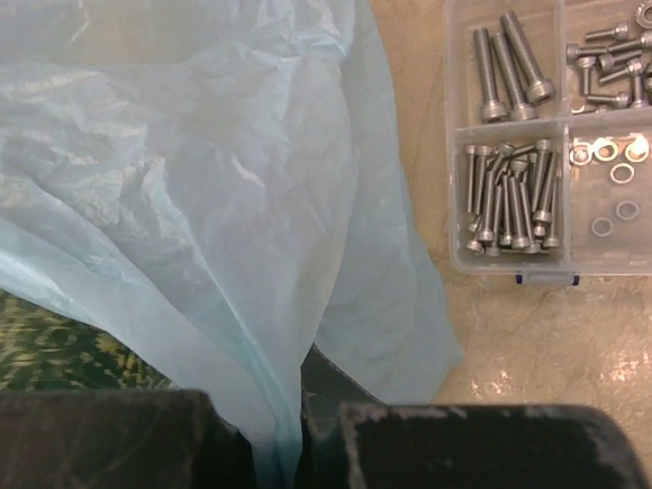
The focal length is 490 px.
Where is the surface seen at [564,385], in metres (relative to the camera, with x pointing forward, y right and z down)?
(0.257, 0.120, 0.071)

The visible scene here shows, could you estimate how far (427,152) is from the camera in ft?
0.899

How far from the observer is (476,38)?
0.847ft

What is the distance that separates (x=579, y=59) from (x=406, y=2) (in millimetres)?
94

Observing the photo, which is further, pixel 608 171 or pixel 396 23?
pixel 396 23

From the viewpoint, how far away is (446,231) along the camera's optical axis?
0.274 m

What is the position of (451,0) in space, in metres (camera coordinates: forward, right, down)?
(0.260, 0.065, -0.128)

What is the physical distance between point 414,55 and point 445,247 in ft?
0.352

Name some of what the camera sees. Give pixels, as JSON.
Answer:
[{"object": "bag", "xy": [137, 168]}]

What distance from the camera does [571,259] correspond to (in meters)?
0.246

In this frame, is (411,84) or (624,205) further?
(411,84)

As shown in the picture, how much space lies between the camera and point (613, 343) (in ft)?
0.815

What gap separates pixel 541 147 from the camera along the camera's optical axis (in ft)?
0.804

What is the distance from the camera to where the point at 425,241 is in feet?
0.910

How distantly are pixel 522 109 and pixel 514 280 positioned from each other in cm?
8.7

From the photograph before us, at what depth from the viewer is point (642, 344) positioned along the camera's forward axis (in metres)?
0.244

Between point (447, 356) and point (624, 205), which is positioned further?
point (447, 356)

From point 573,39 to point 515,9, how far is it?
32 millimetres
